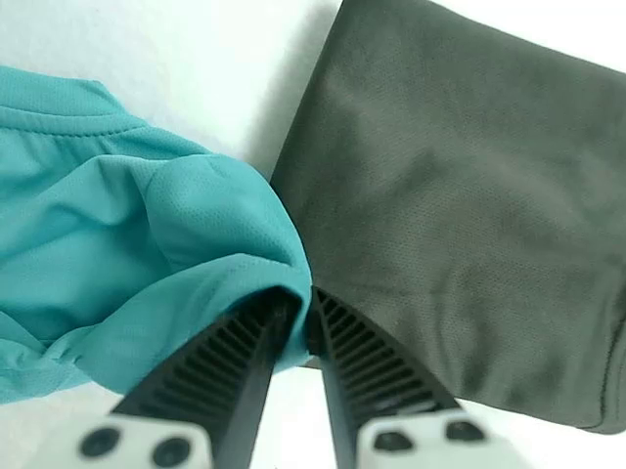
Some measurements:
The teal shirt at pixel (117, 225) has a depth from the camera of 16.9cm.
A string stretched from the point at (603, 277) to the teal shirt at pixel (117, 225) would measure 19.8cm.
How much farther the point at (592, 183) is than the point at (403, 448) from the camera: 11.5cm.
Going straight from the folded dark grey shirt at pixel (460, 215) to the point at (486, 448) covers 11.6cm.
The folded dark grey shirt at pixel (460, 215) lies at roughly 17.5cm from the camera.
